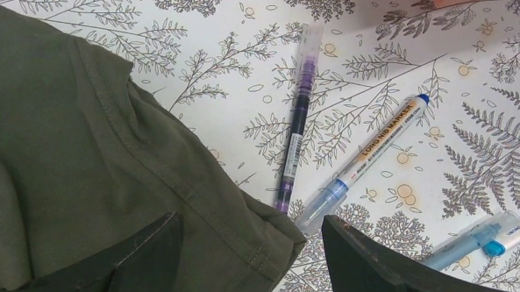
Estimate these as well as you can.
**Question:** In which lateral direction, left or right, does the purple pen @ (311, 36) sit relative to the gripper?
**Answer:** right

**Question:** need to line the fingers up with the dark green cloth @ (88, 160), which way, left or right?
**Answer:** left

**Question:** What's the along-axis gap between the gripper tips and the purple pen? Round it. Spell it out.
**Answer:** fifteen centimetres

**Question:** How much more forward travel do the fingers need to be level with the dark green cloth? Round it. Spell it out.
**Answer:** five centimetres

